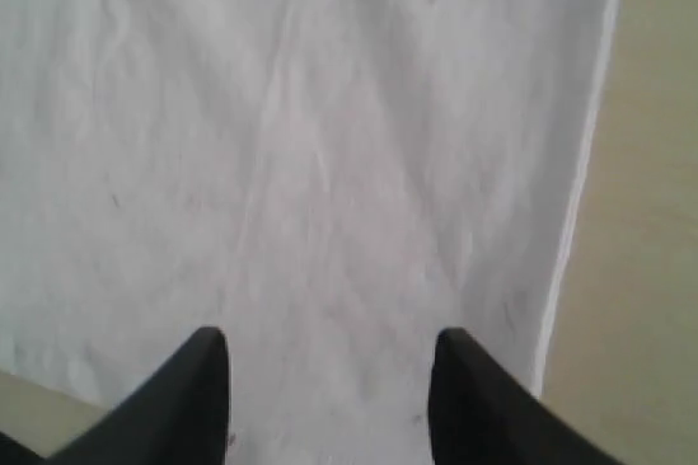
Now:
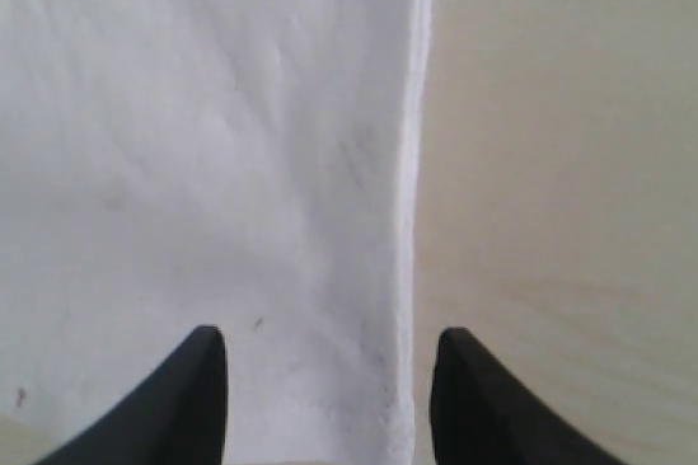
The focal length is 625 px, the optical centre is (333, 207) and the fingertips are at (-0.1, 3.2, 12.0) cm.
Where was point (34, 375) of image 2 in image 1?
[248, 426]
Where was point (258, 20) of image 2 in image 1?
[462, 217]
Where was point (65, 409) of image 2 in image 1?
[263, 456]
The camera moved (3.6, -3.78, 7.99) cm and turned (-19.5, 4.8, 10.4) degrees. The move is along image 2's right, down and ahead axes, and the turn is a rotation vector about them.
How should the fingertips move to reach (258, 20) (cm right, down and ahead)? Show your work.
Match in image 1: (462, 217)
Lens distortion: small
With the camera's turn undone = (462, 217) rotated by (19.5, -4.8, -10.4) degrees = (394, -21)
Shift in x = 394 - 258 = 136 px
Pixels from centre = 394 - 333 = 61 px
Depth = (focal length · move right - pixels from centre · move ahead) / shift = (625 · 3.6 - 61 · 7.99) / 136 = (2250 - 487.39) / 136 = 1762.61 / 136 = 13.0 cm
Right of the camera = (x - centre x) · depth / focal length = (258 - 333) · 13.0 / 625 = -1.6 cm
Down from the camera = (y - centre y) · depth / focal length = (20 - 207) · 13.0 / 625 = -3.9 cm
From the fingertips = (right, down, depth) - fingertips = (-1.6, -3.9, 13.0) - (-0.1, 3.2, 12.0) = (-1.5, -7.1, 1.0) cm
Between the fingers? no
